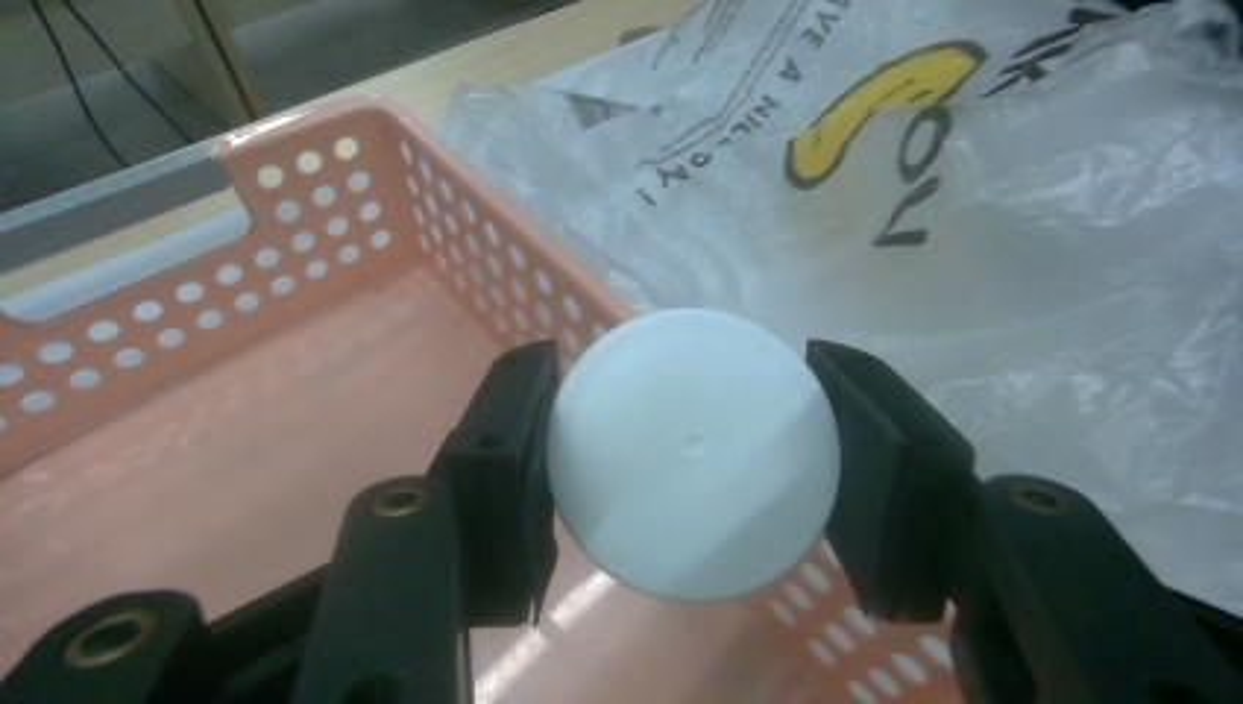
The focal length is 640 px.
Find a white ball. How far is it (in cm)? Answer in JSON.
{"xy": [693, 429], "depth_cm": 7.5}
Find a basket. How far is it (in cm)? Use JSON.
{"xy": [253, 385], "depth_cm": 25.8}
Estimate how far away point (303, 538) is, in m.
0.22
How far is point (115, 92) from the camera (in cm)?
144.3
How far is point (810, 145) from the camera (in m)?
0.33
